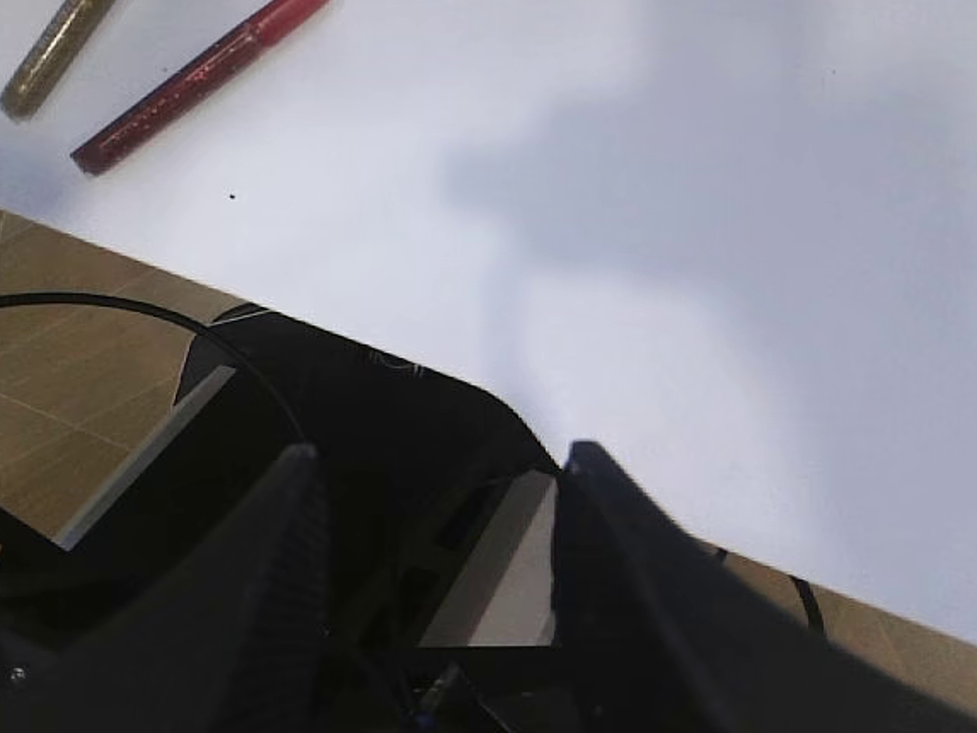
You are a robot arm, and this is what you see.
(1) In gripper-forward terms, how far away is the red pen at (275, 21) from the tips?
[A] 95.3 cm [B] 13.1 cm [C] 25.4 cm [D] 49.2 cm
Solution: [C]
(2) How far to the left or right of where the gripper is pointing is the red pen at (275, 21)?
[A] 5.9 cm left [B] 5.9 cm right
Solution: [A]
(3) Need the vertical delta between the gripper's pointing axis and the red pen at (275, 21) in end-effector coordinates.
[A] 3.3 cm down [B] 3.3 cm up
Solution: [B]
